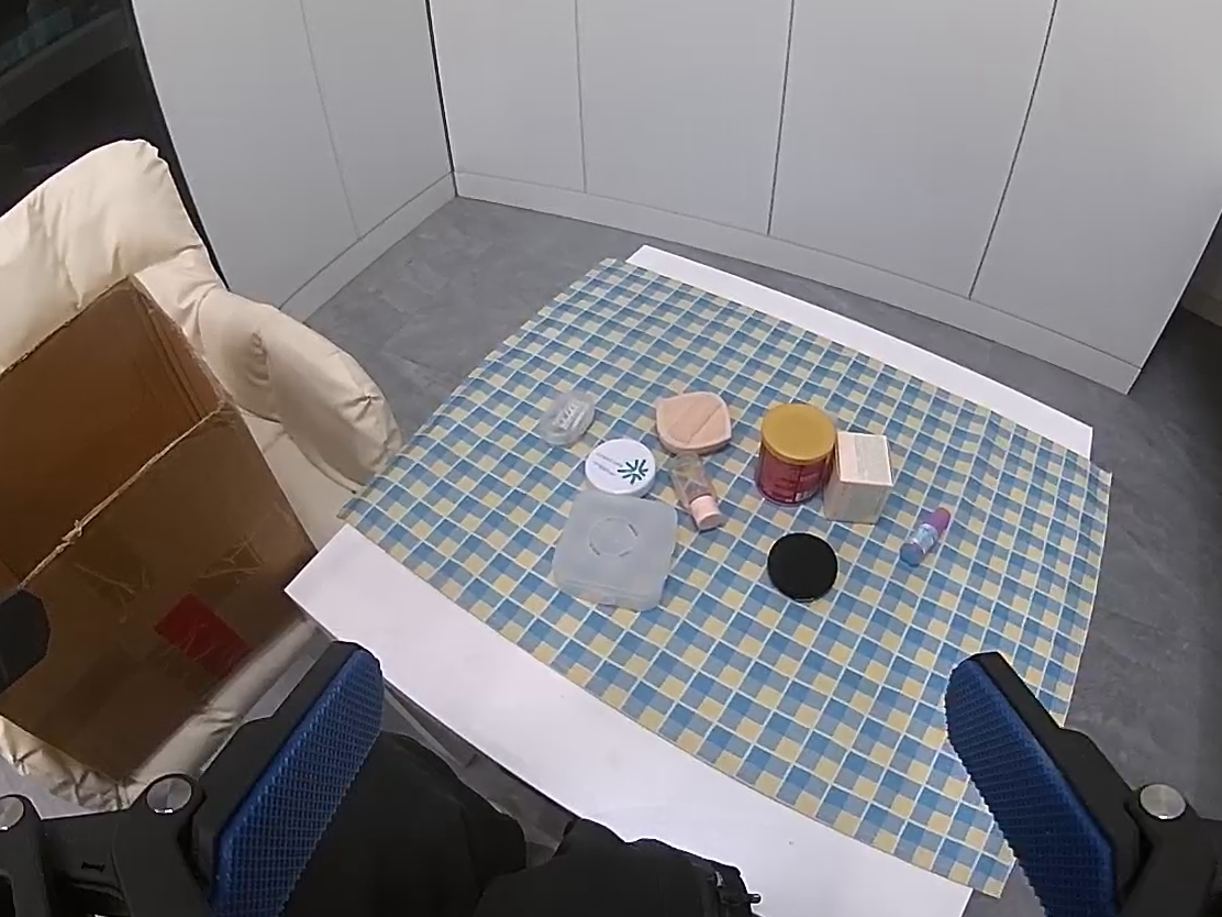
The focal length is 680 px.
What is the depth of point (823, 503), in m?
0.535
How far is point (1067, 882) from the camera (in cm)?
6.1
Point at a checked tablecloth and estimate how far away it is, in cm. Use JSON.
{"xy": [768, 678], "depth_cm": 44.1}
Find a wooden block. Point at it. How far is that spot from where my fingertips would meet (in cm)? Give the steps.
Where the fingertips would meet: at (665, 644), depth: about 12.9 cm
Wooden block: at (858, 477), depth: about 48.8 cm
Forward = object depth - fingertip depth = 48.8 - 12.9 = 35.9 cm
Right of the fingertips: about 14.6 cm
Down from the fingertips: about -2.2 cm
Distance = sqrt(forward^2 + right^2 + down^2) = sqrt(35.9^2 + 14.6^2 + (-2.2)^2) = 38.8 cm
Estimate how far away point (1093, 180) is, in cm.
100.4
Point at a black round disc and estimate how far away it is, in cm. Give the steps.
Pixel: (803, 569)
Edge pixels: (767, 559), (837, 576)
Apparent span = sqrt((837 - 767)^2 + (576 - 559)^2) = 72 px
True span: about 5.4 cm
Distance from the camera = focal length * true span / apparent span = 680 * 5.4 / 72 = 51.0 cm
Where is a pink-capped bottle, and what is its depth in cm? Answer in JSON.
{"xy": [693, 492], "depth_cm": 53.5}
